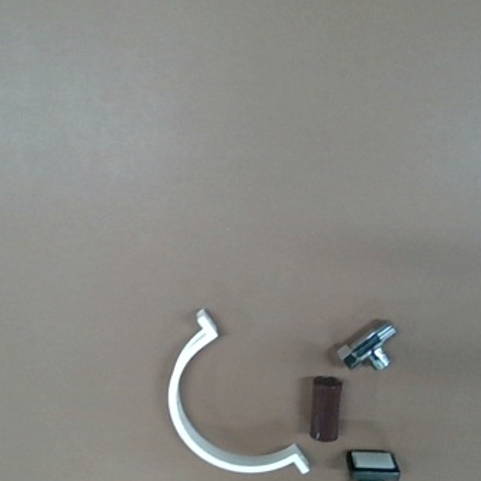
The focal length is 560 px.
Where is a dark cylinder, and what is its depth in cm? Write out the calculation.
Pixel: (327, 388)
Opposite edges: (324, 441), (327, 378)
Apparent size = sqrt((327 - 324)**2 + (441 - 378)**2) = 63 px
Physical size ~ 6.6 cm
Depth = focal length * physical size / apparent size = 560 * 6.6 / 63 = 58.7 cm
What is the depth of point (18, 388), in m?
0.583
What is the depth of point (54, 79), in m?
0.507
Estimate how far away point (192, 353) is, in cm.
55.4
